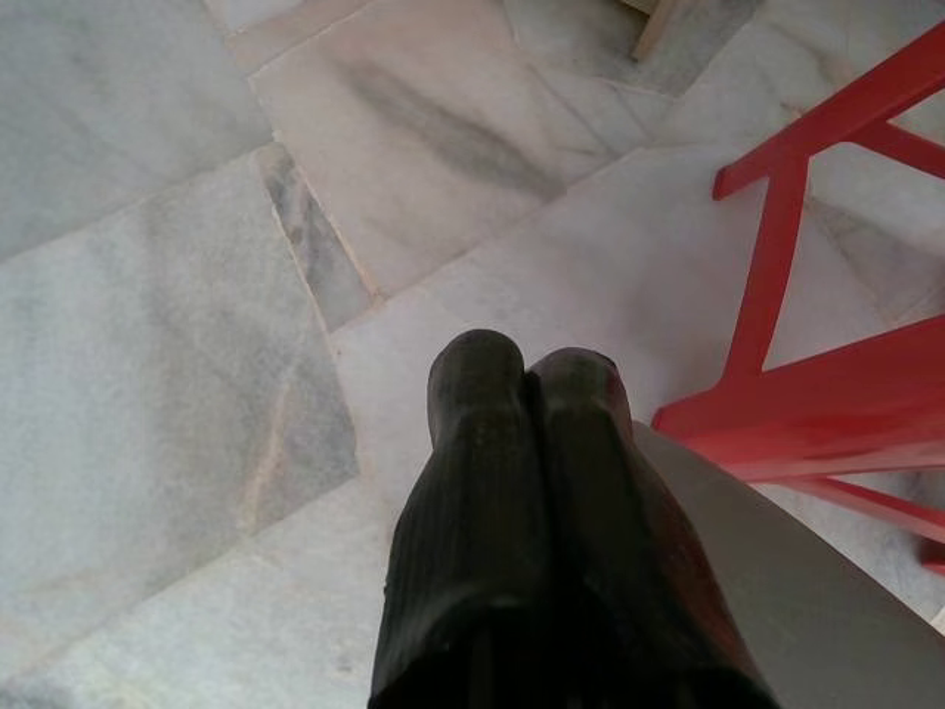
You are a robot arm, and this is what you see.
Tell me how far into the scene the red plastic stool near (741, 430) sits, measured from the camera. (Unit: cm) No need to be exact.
Approx. 43 cm
